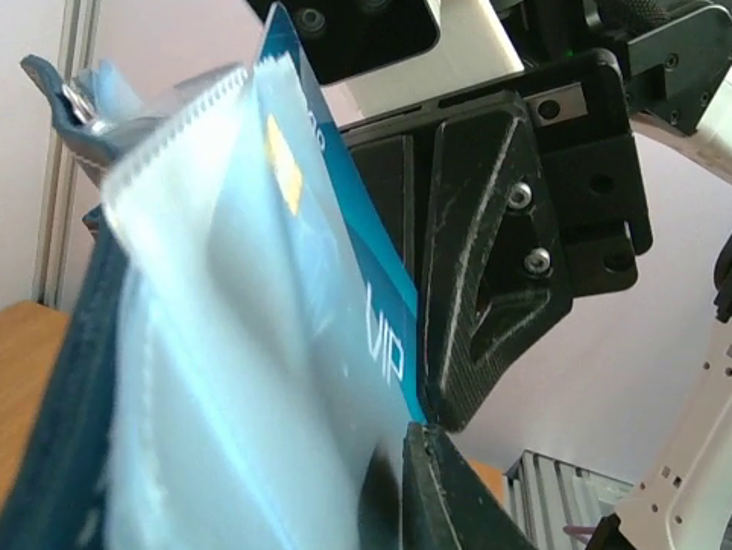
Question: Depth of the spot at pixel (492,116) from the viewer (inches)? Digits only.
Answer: 6.0

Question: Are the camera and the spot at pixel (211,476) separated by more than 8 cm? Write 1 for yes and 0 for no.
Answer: 0

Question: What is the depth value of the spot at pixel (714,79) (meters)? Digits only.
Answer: 0.261

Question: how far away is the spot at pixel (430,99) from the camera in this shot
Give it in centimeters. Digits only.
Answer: 18.5

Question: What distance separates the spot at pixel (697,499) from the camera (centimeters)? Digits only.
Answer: 43.9

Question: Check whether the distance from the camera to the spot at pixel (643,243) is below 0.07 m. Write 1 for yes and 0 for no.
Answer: 0

